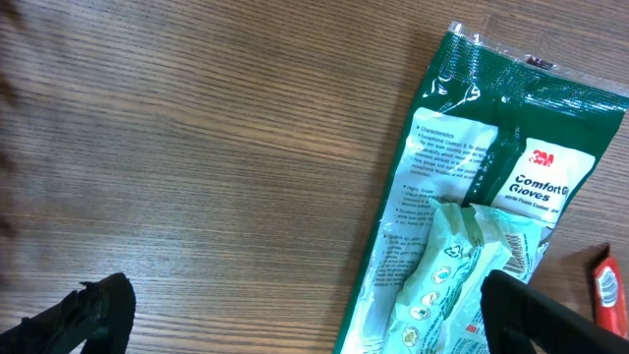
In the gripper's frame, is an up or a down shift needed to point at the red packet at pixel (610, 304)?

down

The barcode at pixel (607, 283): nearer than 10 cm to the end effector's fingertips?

no

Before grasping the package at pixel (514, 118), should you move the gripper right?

yes

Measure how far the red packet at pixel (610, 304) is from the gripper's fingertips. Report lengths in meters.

about 0.297 m

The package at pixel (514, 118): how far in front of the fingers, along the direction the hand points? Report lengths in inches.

about 4.3 in

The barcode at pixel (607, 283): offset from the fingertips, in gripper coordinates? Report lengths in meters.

right 0.233 m; down 0.114 m; forward 0.118 m

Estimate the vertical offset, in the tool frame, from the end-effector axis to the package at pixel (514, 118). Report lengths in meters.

up 0.022 m

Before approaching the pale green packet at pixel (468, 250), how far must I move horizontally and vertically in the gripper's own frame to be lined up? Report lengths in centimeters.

right 8.5 cm; down 4.1 cm

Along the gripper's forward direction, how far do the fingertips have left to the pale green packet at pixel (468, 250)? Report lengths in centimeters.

about 6.9 cm

